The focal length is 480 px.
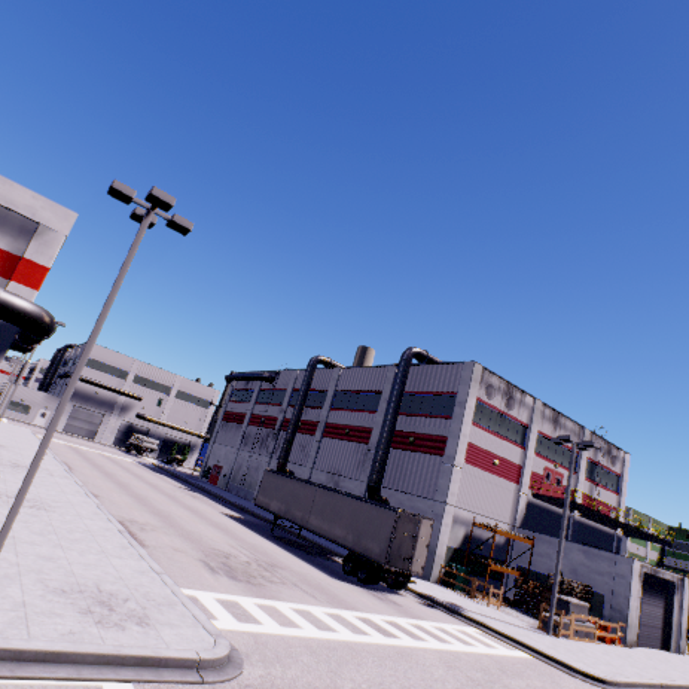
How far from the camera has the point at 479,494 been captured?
3416 centimetres

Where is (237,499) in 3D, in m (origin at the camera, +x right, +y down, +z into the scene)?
(-10.95, 15.83, 48.17)

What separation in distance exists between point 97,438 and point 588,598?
7370cm

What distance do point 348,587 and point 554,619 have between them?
1129cm

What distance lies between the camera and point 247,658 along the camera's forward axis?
34.9 feet

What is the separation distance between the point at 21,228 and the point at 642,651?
3907 centimetres

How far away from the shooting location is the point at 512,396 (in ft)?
122

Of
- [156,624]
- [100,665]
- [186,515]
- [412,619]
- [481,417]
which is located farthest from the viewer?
[481,417]

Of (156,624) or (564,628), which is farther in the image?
(564,628)

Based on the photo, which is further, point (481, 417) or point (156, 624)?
point (481, 417)

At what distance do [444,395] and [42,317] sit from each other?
26703 mm

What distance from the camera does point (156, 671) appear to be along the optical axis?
859 cm

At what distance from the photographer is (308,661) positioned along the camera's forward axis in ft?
38.1

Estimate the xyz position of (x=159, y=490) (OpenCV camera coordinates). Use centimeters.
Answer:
(-1480, 1175, 3767)

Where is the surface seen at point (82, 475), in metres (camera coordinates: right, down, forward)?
(-18.15, 9.13, 32.37)

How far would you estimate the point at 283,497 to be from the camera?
32.9 m

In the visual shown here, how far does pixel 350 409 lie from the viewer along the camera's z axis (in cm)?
4367

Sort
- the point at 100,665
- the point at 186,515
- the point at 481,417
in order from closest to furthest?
the point at 100,665
the point at 186,515
the point at 481,417

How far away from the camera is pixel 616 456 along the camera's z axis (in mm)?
46788

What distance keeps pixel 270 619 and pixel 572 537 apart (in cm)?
3503

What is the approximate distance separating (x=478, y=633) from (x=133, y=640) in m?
17.0

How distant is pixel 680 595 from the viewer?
3372 centimetres

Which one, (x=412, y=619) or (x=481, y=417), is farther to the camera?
(x=481, y=417)
